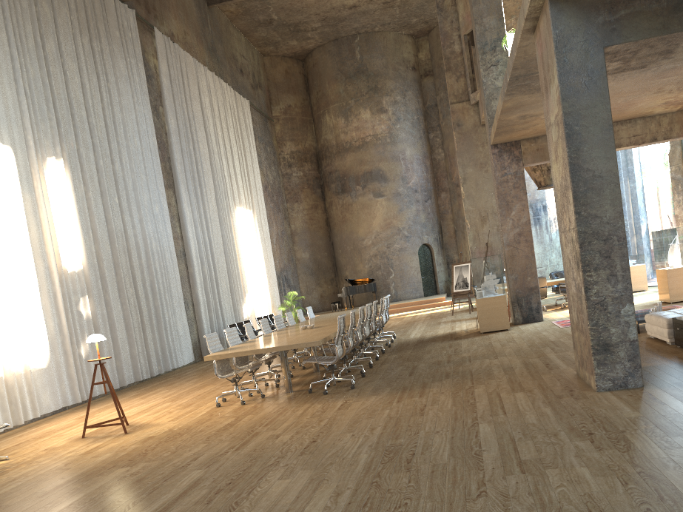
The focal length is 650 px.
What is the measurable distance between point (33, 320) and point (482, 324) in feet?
27.1

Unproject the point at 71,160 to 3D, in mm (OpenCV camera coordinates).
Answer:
(-5054, -1754, 12591)

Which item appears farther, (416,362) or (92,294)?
(92,294)

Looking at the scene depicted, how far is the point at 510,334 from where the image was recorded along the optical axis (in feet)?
40.6

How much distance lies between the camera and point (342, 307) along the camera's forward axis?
29.8 m

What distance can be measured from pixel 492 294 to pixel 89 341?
17932mm

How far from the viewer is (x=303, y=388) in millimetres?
9511

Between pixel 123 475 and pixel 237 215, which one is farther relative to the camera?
pixel 237 215

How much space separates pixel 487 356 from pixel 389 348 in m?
3.38

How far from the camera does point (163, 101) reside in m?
17.5

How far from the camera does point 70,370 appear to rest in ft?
36.8

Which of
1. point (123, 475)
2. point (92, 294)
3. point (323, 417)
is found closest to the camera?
point (123, 475)

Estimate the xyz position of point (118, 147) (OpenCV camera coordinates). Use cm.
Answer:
(-482, -231, 1453)

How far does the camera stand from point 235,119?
75.9ft

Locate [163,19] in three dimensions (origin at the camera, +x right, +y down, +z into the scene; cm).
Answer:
(-485, -641, 1882)

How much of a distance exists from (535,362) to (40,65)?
32.8 feet

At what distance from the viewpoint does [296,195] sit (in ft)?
95.5

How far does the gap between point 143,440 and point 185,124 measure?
12.7 metres

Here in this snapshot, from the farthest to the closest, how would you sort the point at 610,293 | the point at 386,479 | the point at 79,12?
the point at 79,12, the point at 610,293, the point at 386,479

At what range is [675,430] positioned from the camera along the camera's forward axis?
15.2 ft

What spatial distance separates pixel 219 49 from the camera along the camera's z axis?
23255 millimetres

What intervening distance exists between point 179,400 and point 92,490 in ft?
15.5

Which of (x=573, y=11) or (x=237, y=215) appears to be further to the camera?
(x=237, y=215)
